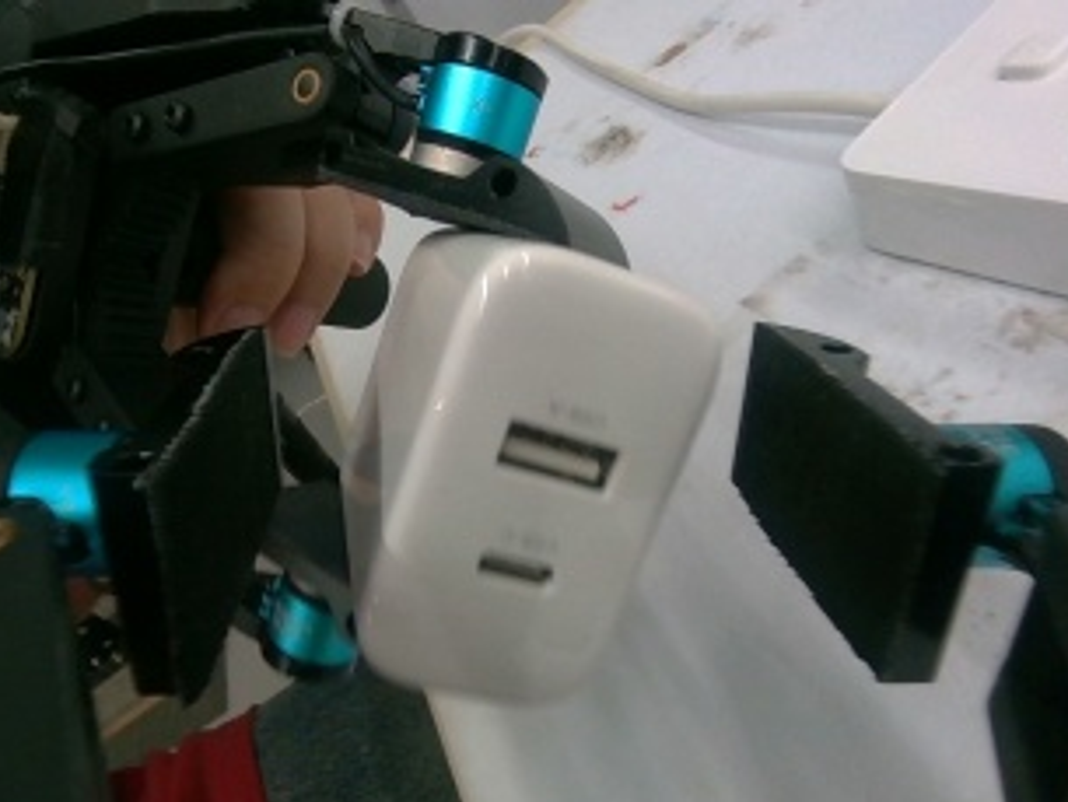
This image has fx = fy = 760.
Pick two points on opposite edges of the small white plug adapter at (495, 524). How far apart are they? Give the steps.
Actual span ≈ 5.3 cm
Edges: (445, 688), (579, 257)
Span in pixels = √((579 - 445)² + (688 - 257)²) = 451 px
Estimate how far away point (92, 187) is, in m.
0.135
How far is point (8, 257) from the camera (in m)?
0.136
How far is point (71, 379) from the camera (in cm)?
13.8
